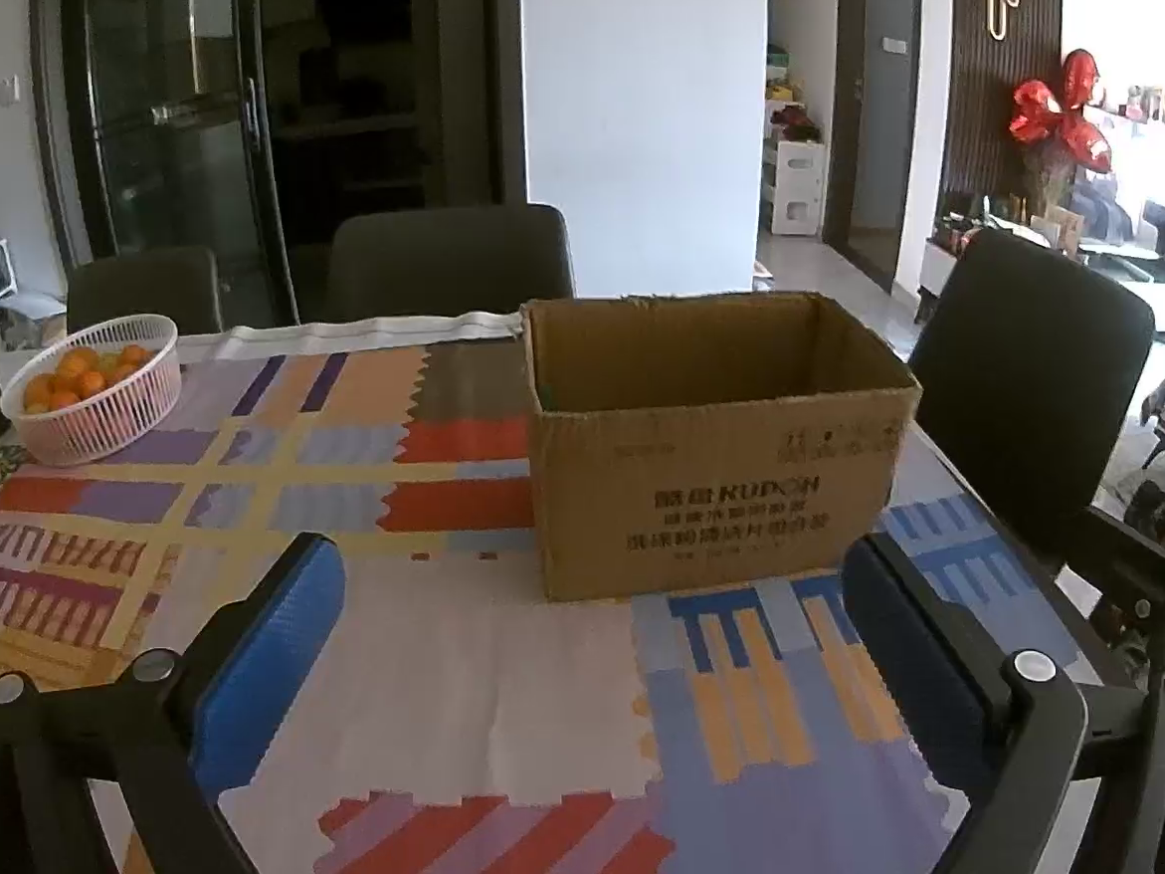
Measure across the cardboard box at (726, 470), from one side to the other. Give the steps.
True span ~ 20.5 cm
Edge pixels: (719, 295), (731, 583)
Span in pixels = sqrt((731 - 719)**2 + (583 - 295)**2) = 288 px
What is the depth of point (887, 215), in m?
3.170
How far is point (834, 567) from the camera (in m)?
0.396
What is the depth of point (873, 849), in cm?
21.2
